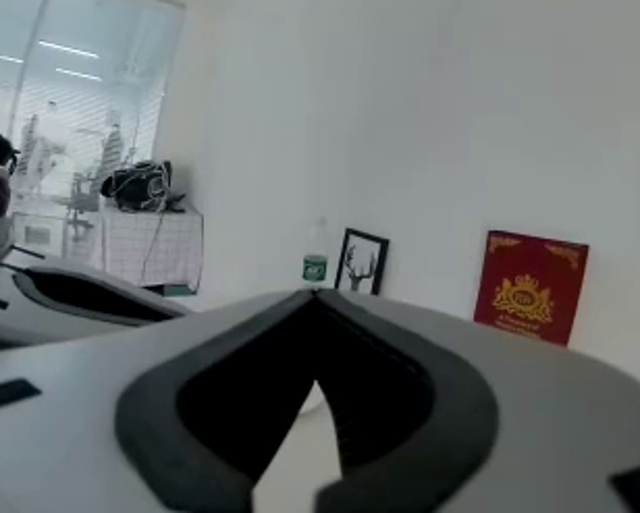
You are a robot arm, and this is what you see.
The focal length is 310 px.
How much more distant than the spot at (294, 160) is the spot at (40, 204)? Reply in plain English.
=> Something like 840 millimeters.
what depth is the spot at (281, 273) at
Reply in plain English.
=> The spot at (281, 273) sits about 1220 millimeters away.
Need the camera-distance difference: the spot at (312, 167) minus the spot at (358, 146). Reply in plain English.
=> The spot at (312, 167) is 182 millimeters farther back.
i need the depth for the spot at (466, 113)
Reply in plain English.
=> That's 577 millimeters.
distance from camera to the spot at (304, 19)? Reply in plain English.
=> Somewhere near 1041 millimeters.
